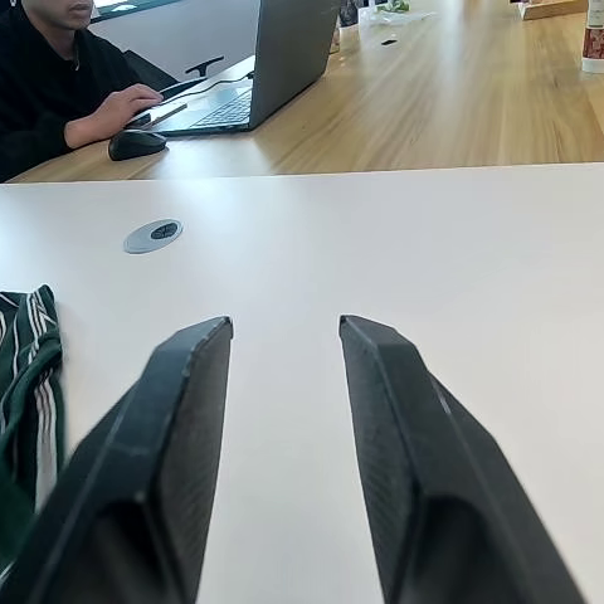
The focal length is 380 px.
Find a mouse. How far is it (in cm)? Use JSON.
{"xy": [132, 144], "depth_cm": 63.5}
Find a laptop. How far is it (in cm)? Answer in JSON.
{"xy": [254, 95], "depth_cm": 55.2}
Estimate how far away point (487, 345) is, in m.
0.202
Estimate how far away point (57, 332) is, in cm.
28.1
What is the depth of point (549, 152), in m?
0.338
